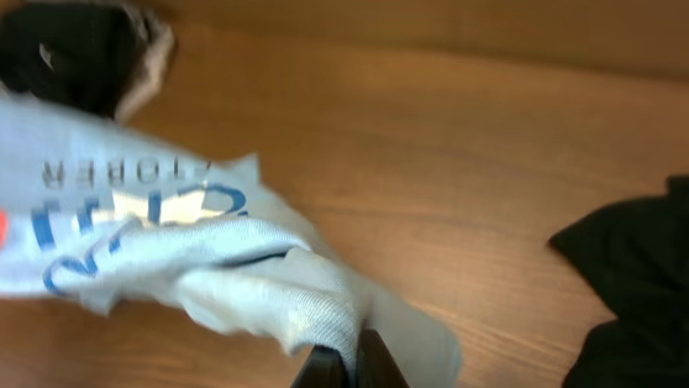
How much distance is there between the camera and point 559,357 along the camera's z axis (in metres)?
0.441

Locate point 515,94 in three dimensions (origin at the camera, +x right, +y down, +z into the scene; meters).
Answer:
(0.245, -0.142, 0.573)

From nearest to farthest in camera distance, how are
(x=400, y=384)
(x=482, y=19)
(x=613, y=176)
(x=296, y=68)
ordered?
(x=400, y=384), (x=613, y=176), (x=482, y=19), (x=296, y=68)

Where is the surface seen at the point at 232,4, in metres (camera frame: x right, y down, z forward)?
(-0.186, -0.316, 0.674)

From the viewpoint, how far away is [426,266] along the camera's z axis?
0.510 metres

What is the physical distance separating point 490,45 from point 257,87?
1.220ft

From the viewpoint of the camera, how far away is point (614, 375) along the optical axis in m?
0.409

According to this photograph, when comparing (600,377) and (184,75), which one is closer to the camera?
(600,377)

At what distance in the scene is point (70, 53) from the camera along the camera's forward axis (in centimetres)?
62.3

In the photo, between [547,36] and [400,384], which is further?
[547,36]

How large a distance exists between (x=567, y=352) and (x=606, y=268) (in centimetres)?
10.8

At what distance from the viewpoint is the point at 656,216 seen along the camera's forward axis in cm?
46.5

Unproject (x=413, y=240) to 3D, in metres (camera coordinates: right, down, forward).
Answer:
(0.090, 0.061, 0.525)

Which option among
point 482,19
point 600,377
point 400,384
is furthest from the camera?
point 482,19

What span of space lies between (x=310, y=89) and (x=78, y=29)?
0.379 m

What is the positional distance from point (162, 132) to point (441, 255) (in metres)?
0.496

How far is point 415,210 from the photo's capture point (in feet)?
1.770

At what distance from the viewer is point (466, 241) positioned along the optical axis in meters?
0.511

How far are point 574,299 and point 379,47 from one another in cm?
46.0

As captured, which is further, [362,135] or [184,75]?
[184,75]

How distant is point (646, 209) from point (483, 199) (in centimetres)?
18.8

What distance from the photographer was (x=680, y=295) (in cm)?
42.2

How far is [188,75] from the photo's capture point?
0.714 meters
